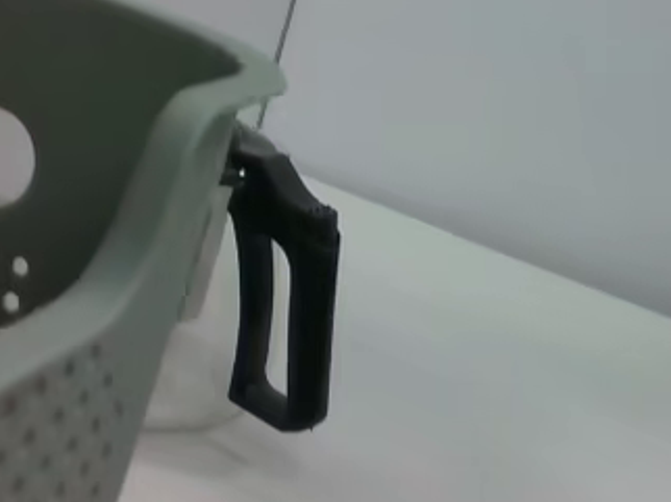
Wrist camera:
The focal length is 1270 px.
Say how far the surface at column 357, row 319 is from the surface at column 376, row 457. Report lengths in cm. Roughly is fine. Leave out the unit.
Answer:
15
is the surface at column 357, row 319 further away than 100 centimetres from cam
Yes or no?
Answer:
no
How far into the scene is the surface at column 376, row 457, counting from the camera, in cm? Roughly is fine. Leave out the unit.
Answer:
55
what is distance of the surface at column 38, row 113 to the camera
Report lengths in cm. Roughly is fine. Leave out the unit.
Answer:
32
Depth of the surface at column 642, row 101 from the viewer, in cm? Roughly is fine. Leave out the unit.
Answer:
84
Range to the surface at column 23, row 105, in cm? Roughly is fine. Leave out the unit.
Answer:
33
